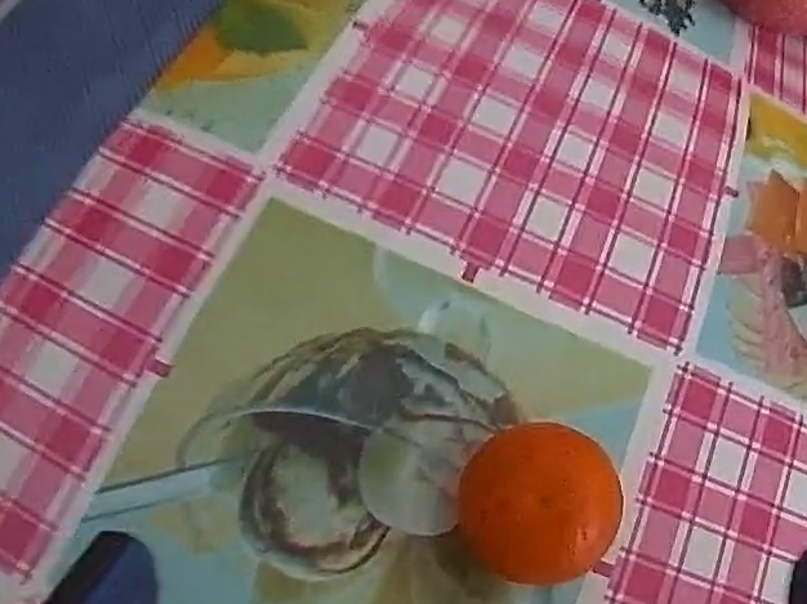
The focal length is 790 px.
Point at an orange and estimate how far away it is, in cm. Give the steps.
Pixel: (542, 499)
Opposite edges: (456, 504), (623, 504)
Apparent size = 623 - 456 = 167 px
True size: about 3.5 cm
Distance = focal length * true size / apparent size = 790 * 3.5 / 167 = 16.6 cm
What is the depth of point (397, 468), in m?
0.182
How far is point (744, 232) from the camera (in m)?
0.232
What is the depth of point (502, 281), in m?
0.208
